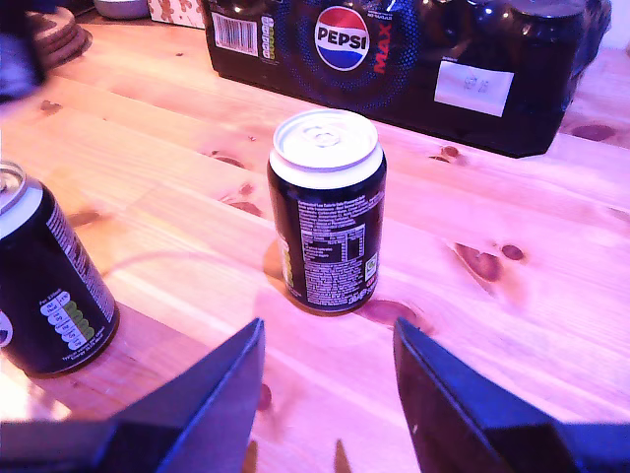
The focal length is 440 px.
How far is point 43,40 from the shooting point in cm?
56.5

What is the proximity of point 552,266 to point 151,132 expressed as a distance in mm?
386

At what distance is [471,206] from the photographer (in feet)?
1.17

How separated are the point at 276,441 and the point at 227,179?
234 millimetres

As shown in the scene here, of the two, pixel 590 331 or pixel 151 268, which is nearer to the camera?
pixel 590 331

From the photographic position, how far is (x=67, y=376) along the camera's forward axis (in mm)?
264

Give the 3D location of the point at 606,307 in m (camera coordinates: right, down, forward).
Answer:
(0.181, 0.044, 0.284)

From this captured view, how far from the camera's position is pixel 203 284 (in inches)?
12.23

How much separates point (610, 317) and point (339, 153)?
0.666 feet

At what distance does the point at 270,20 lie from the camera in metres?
0.45

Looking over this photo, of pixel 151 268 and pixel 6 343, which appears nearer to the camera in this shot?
pixel 6 343

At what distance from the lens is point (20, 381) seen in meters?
0.26

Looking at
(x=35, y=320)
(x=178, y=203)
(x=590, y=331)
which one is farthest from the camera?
(x=178, y=203)

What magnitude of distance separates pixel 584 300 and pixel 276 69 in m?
0.37

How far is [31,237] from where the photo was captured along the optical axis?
0.688 ft

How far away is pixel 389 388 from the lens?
25.1cm

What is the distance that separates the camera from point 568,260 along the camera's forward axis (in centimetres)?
31.3

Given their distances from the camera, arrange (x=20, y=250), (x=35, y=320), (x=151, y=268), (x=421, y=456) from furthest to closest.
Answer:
(x=151, y=268) → (x=35, y=320) → (x=20, y=250) → (x=421, y=456)

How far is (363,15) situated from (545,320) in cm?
29.5

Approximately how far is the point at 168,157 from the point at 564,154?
1.192ft

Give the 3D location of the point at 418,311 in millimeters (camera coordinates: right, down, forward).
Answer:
(62, 47, 287)

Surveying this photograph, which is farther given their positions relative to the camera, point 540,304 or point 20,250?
point 540,304

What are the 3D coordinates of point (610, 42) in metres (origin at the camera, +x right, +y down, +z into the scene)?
(0.360, -0.244, 0.555)
